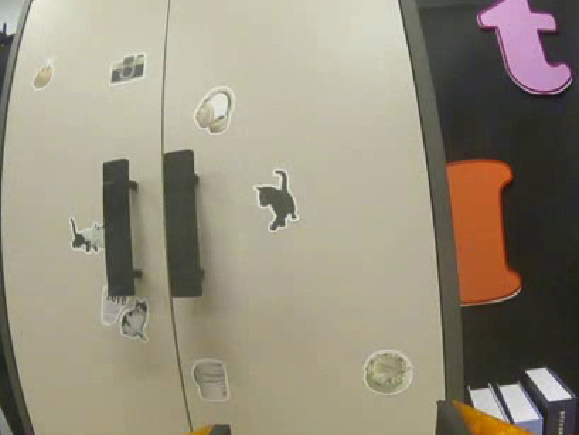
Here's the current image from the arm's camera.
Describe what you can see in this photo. A pale cabinet decorated with stickers, including cats, a camera and headphones, fills most of the view. To its right is a dark background with a purple letter t and an orange shape, and a few books stand in the lower corner. Parts of an orange and black gripper show along the bottom edge.
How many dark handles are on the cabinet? There are two dark handles on the cabinet.
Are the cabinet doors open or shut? Shut
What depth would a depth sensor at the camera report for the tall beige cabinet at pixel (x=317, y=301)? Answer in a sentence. I'd say 40.3 cm.
